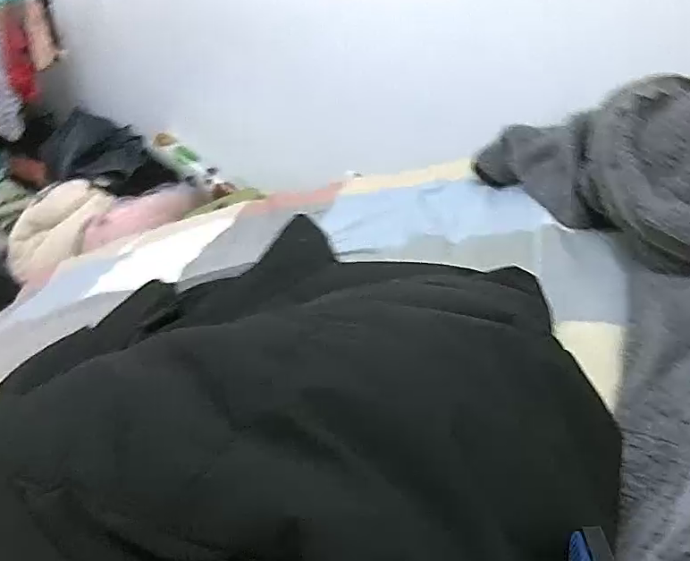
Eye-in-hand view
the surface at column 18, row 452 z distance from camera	14.0 centimetres
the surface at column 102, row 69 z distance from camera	180.1 centimetres
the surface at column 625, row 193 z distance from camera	31.5 centimetres
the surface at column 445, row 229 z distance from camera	51.4 centimetres
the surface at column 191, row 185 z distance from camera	179.0 centimetres
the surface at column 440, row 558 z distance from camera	9.0 centimetres
